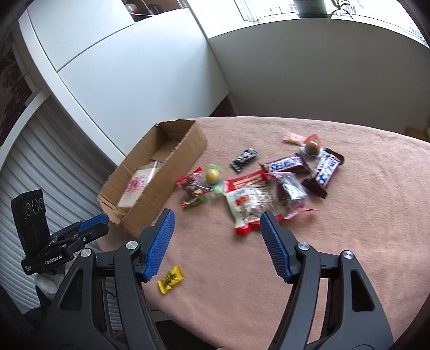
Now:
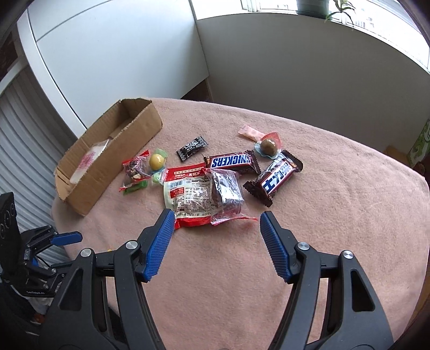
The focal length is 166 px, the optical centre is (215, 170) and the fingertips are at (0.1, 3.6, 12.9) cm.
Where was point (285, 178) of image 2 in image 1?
[333, 171]
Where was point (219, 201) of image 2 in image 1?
[288, 199]
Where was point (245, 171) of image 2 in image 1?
[299, 171]
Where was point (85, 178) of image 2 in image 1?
[141, 200]
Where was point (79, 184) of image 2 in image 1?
[135, 206]
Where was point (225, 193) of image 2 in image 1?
[292, 191]
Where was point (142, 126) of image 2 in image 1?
[191, 144]
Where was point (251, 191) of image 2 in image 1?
[308, 186]
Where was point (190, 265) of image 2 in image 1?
[266, 263]
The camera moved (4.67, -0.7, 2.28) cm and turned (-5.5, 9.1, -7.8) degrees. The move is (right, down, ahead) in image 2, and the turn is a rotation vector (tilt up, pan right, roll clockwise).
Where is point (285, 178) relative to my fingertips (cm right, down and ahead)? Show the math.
In image 1: (333, 171)
Lens distortion: too large to triangulate
Depth by eye ≈ 18.6 cm
Right of the camera ≈ 8.4 cm
Down from the camera ≈ 1.0 cm
Offset = (right, down, depth) - fingertips = (8.4, 1.0, 18.6) - (0.1, 3.6, 12.9) = (8.3, -2.6, 5.7) cm
Between the fingers? no
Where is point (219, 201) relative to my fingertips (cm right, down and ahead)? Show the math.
In image 1: (288, 199)
Lens distortion: too large to triangulate
Depth by eye ≈ 16.7 cm
Right of the camera = (x - centre x) * depth / focal length = (219 - 215) * 16.7 / 166 = 0.4 cm
Down from the camera = (y - centre y) * depth / focal length = (201 - 170) * 16.7 / 166 = 3.1 cm
Offset = (right, down, depth) - fingertips = (0.4, 3.1, 16.7) - (0.1, 3.6, 12.9) = (0.3, -0.5, 3.8) cm
Between the fingers? no
